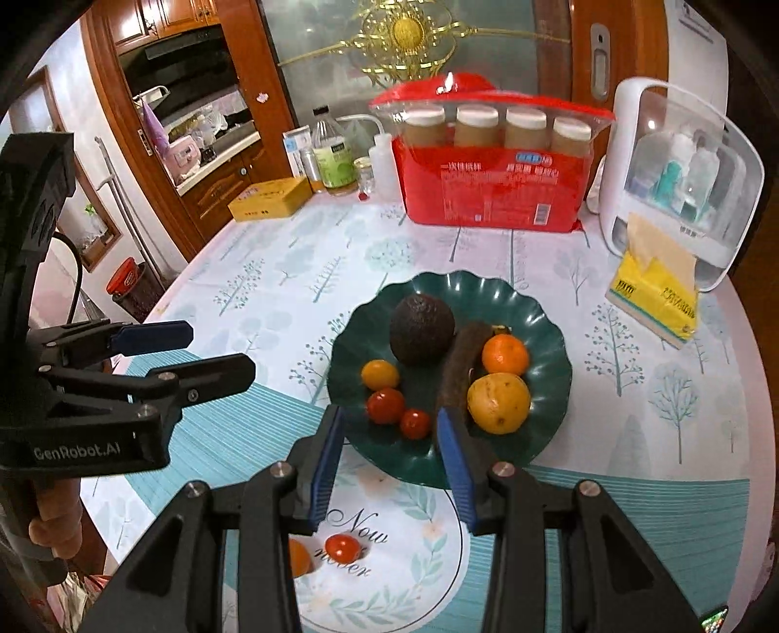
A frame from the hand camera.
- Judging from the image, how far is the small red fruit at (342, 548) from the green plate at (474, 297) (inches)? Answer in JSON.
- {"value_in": 11.3}
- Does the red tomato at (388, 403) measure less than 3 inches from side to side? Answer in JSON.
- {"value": true}
